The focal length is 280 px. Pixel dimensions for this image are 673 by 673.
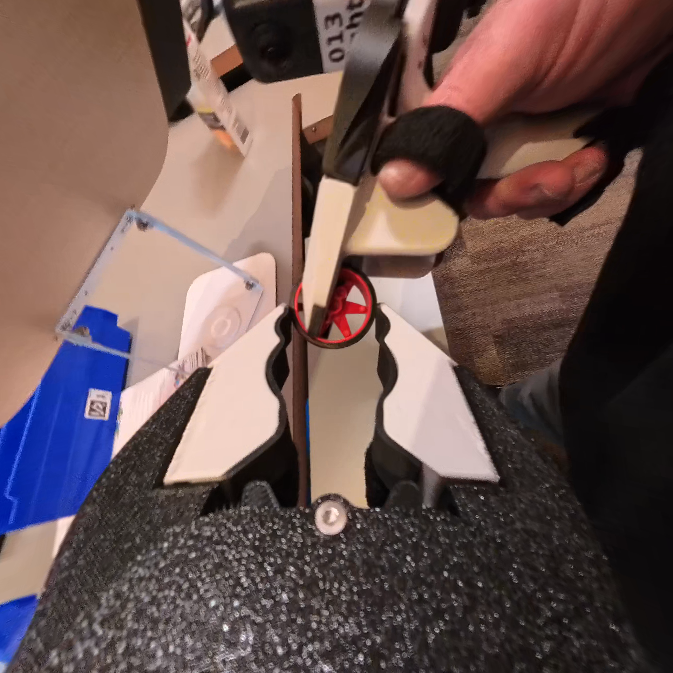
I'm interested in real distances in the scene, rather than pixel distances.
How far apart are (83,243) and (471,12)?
330 mm

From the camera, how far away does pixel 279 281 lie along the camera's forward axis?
0.404 meters

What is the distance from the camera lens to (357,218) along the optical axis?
0.120 meters

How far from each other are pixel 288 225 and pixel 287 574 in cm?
45.0

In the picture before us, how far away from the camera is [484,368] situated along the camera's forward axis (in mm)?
994

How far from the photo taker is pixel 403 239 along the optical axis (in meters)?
0.120

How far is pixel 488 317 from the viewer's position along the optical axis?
41.38 inches

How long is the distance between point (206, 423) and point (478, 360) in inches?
42.71

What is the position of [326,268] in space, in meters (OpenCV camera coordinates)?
(-0.004, -0.029, 0.121)

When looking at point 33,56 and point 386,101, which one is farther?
point 33,56

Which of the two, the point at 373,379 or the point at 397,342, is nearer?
the point at 397,342

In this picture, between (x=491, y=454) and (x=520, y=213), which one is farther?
(x=520, y=213)

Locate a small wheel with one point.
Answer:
(350, 312)

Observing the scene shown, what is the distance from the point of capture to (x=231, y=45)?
24.17 inches

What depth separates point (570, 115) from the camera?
0.404 ft

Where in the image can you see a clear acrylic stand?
[163,262]

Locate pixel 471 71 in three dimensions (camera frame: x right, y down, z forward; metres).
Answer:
(0.046, -0.091, 0.097)

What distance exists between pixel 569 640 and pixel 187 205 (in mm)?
699

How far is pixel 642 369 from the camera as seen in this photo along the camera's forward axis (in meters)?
0.164
